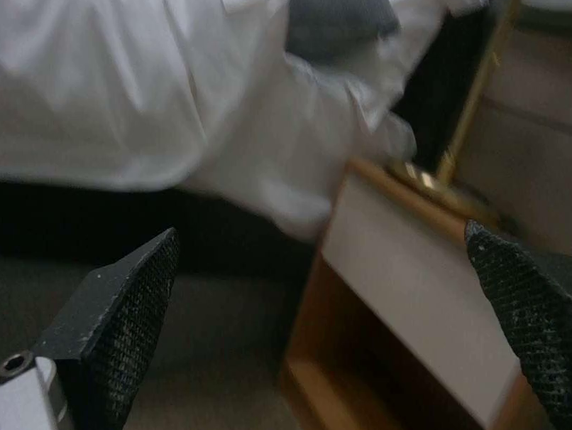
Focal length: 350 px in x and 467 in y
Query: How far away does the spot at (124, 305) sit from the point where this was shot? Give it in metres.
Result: 0.087 m
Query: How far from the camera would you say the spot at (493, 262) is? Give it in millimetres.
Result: 104 mm
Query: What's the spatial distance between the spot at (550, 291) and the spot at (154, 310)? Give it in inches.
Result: 4.2 in
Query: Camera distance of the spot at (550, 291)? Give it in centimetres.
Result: 8.2 cm
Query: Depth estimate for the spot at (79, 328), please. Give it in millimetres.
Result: 78 mm
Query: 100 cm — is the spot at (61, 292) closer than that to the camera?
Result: Yes
